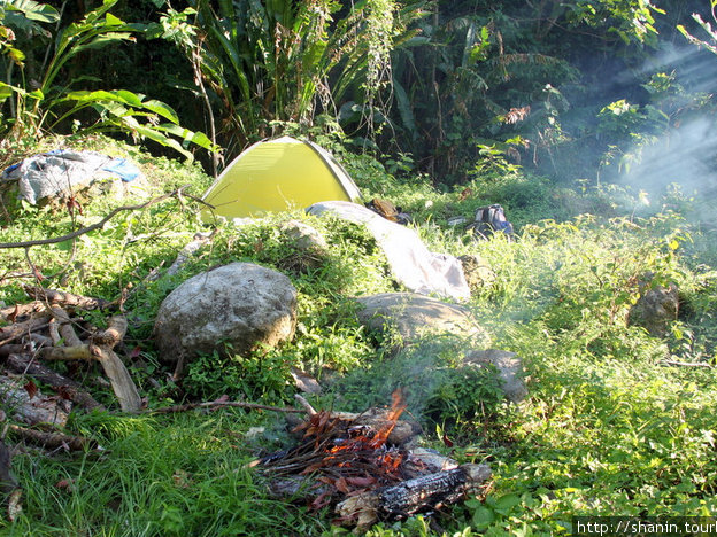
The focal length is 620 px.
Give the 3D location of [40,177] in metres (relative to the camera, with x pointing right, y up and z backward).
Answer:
(-3.08, 0.89, -6.07)

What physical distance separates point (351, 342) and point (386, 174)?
5.76 meters

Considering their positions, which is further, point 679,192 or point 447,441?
point 679,192

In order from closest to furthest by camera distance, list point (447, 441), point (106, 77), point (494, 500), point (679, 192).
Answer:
point (494, 500), point (447, 441), point (679, 192), point (106, 77)

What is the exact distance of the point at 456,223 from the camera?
743 cm

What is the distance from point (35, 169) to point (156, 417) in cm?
419

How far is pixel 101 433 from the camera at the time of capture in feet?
9.14

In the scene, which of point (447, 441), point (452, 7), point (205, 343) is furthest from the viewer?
point (452, 7)

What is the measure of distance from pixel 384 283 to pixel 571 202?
164 inches

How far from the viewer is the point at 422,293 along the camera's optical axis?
4837 mm

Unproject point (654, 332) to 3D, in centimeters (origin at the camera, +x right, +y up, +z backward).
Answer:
(226, -49, -465)

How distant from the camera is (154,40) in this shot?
989 centimetres

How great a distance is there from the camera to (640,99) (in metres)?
11.8

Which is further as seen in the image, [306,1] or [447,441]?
[306,1]

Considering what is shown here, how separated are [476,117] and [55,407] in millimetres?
9544

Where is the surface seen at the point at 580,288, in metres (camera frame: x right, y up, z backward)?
(1.62, -0.15, -4.45)

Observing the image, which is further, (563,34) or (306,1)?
(563,34)

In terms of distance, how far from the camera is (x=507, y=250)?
5726 millimetres

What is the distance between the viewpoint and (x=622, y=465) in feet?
7.73

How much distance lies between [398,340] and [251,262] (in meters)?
1.19

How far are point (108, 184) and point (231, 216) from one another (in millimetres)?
1270

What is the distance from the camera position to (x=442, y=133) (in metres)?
10.8

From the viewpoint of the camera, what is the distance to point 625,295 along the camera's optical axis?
395cm
